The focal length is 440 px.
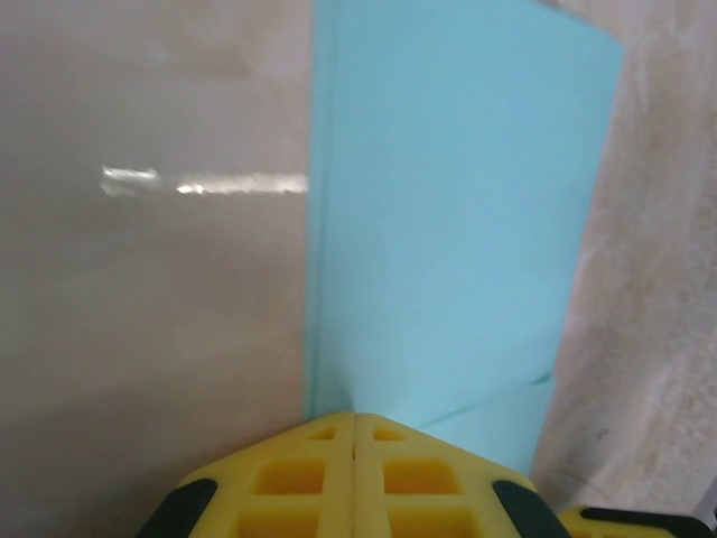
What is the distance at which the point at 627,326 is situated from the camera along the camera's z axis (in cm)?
19.3

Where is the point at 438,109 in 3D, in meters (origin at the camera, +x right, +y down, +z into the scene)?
(0.018, -0.033, 0.089)

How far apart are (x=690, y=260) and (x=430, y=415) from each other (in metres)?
0.20

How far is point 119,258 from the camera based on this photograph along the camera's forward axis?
59 millimetres

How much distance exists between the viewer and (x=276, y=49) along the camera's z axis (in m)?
0.07

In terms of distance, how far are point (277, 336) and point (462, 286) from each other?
0.05m

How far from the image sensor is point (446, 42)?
0.09m

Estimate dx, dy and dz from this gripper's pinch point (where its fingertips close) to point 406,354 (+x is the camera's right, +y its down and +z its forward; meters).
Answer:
(0.012, -0.016, 0.007)

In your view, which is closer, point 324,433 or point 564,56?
point 324,433

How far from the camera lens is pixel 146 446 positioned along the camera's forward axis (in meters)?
0.07

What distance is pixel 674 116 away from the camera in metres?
0.17

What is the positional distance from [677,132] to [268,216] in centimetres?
18.6

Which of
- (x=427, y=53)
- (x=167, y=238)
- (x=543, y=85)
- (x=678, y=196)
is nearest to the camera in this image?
(x=167, y=238)

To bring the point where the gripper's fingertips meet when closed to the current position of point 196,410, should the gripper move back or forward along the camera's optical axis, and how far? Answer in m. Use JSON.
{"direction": "back", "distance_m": 0.023}

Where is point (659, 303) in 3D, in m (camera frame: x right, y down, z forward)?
(0.151, 0.015, 0.214)

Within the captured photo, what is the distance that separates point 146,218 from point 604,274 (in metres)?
0.16

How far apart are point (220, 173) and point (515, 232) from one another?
8.3 cm

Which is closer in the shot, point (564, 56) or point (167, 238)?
point (167, 238)

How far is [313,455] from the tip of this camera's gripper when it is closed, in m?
0.02

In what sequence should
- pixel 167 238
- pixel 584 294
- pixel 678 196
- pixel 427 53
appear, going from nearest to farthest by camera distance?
pixel 167 238 → pixel 427 53 → pixel 584 294 → pixel 678 196

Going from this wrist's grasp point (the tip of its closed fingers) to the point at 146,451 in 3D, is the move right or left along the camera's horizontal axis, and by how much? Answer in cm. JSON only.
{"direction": "left", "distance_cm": 3.2}

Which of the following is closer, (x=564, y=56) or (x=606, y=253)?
(x=564, y=56)

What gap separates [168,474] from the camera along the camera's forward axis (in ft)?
0.23

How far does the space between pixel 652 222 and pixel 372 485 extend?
0.589 ft

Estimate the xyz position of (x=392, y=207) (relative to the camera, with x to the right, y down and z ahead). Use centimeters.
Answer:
(0.8, -1.3, 8.8)

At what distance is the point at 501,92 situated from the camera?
101 millimetres

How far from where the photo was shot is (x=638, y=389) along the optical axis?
0.737 ft
